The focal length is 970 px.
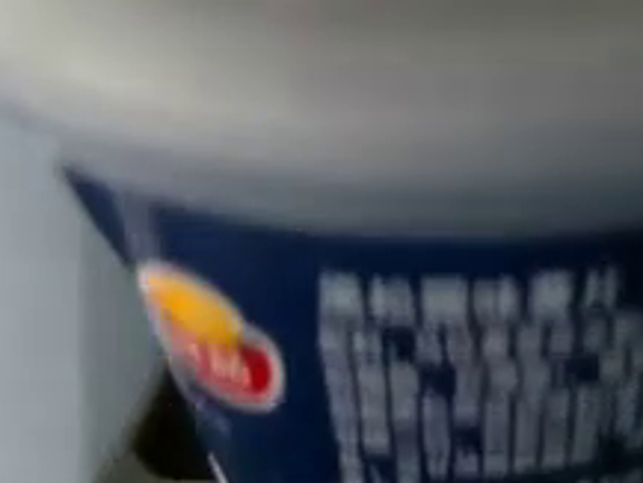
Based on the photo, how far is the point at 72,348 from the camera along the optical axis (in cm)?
26.8

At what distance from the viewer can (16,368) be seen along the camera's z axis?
265 millimetres

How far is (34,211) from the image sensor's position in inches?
11.74

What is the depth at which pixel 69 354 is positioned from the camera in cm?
26.7
